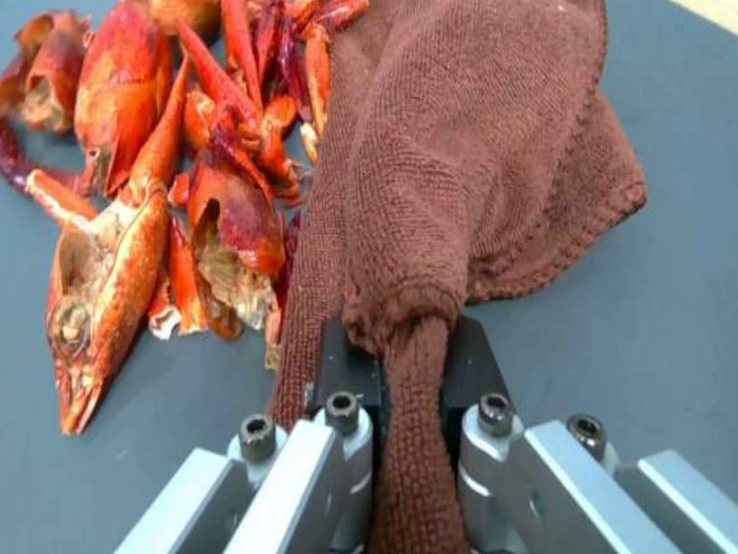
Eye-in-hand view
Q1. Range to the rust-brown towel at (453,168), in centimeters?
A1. 12.9 centimeters

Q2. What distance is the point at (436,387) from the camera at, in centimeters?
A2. 9.6 centimeters

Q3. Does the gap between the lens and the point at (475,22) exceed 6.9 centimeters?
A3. Yes

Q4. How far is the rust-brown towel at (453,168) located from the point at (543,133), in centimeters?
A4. 4.3 centimeters

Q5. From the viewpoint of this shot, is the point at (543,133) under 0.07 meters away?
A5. No

